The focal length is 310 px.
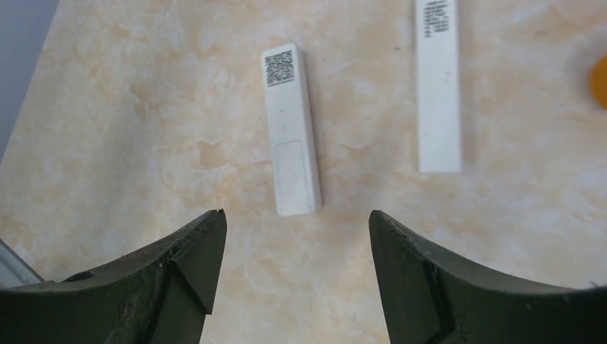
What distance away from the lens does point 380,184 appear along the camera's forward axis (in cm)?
25.6

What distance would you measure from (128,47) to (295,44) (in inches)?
8.91

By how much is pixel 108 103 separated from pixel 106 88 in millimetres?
20

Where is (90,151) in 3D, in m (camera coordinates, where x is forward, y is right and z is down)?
(0.376, -0.261, -0.028)

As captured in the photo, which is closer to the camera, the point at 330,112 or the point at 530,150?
the point at 530,150

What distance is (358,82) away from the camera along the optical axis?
0.269 m

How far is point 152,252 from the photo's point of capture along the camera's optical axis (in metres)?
0.092

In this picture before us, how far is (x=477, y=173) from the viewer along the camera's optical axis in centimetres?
23.2

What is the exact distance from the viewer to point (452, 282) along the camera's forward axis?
7.0cm

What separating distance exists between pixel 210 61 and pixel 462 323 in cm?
32.7

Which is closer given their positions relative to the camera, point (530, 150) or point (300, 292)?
point (530, 150)

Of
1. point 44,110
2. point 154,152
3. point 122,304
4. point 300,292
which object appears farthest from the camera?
point 44,110

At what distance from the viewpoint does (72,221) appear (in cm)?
37.8

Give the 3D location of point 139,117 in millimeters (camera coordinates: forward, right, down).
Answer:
(352, -188, -65)

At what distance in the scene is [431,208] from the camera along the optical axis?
0.242 m

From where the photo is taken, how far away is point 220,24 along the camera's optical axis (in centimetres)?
32.3

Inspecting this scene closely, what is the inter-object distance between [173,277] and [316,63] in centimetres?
23.9

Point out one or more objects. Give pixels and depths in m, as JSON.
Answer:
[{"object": "wider white remote", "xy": [290, 129], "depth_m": 0.272}, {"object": "remote control", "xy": [439, 94], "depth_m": 0.222}]
